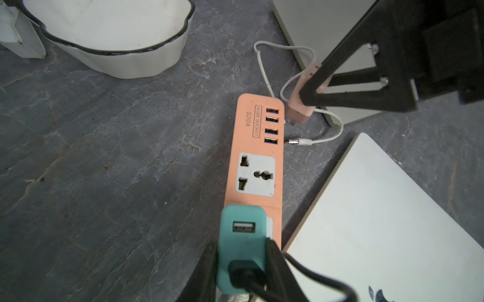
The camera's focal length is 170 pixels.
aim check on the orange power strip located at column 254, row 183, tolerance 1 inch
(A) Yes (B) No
A
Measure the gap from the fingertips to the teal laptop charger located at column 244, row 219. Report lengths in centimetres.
1.6 centimetres.
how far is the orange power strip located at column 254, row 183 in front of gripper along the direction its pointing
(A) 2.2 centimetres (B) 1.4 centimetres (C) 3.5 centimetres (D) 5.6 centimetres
D
